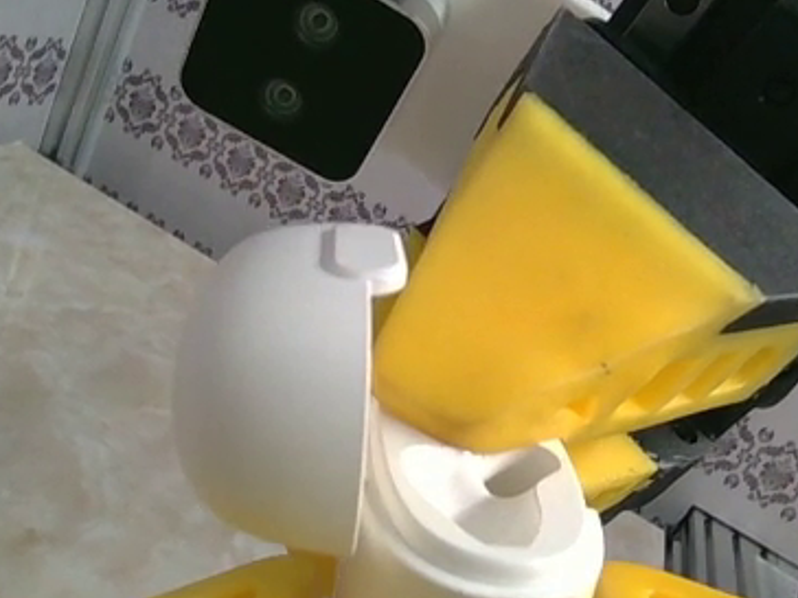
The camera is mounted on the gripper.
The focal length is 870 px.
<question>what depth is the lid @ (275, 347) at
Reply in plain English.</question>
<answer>Estimated at 69 millimetres.</answer>
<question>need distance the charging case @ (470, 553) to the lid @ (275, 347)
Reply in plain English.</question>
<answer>Straight line: 23 millimetres.</answer>
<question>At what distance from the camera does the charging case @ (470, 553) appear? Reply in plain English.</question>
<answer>Its depth is about 70 millimetres.</answer>
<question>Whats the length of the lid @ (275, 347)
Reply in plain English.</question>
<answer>It measures roughly 28 millimetres.</answer>
